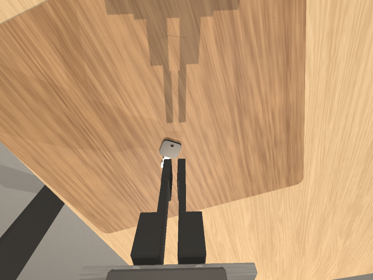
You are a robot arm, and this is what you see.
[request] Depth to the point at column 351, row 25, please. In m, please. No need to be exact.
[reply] Roughly 0.16 meters.
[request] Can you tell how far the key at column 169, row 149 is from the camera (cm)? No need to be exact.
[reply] Roughly 22 centimeters.
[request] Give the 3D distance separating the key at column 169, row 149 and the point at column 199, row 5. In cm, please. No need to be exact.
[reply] Roughly 15 centimeters.
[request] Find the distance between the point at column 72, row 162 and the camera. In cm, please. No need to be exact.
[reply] Roughly 23 centimeters.
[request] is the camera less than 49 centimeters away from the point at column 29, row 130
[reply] Yep.
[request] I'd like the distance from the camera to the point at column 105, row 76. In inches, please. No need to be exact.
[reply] Roughly 7 inches.
